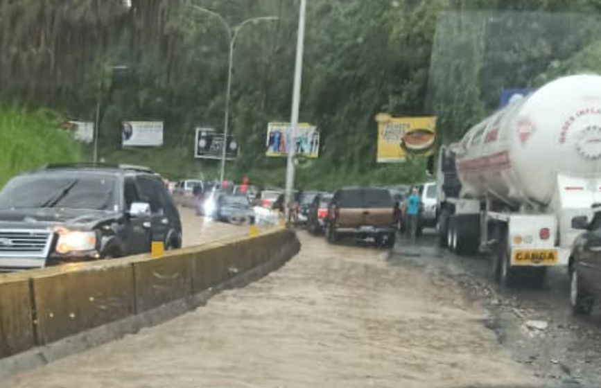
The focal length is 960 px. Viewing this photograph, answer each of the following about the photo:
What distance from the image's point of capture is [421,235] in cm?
3550

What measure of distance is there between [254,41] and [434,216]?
150ft

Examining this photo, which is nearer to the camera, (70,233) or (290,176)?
(70,233)

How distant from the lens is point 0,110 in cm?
2550

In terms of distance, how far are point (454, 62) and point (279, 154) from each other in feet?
80.3

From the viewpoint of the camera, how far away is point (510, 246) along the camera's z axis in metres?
15.6

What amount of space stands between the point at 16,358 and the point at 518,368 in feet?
14.9

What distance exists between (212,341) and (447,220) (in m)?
18.5

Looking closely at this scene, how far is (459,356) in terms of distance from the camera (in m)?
9.42

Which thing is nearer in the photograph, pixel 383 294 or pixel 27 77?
pixel 383 294

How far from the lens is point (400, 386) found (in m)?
7.80

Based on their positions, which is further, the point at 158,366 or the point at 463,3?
the point at 463,3

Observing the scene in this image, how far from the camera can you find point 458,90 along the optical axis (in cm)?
4509

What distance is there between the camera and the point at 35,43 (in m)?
25.4

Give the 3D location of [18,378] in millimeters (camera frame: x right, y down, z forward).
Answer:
(-2142, 1403, 7254)

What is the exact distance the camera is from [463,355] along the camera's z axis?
31.1ft

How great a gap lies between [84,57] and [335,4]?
45319 millimetres

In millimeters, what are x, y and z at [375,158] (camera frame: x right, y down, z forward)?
(4679, -2231, 59719)

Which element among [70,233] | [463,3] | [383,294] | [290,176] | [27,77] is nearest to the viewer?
[70,233]

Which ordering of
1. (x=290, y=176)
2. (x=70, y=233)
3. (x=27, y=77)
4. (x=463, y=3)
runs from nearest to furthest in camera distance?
(x=70, y=233) → (x=27, y=77) → (x=290, y=176) → (x=463, y=3)

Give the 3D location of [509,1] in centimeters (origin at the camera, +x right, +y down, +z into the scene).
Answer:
(902, -832, 4119)

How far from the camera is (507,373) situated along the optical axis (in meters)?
8.66

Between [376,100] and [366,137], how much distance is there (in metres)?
2.41
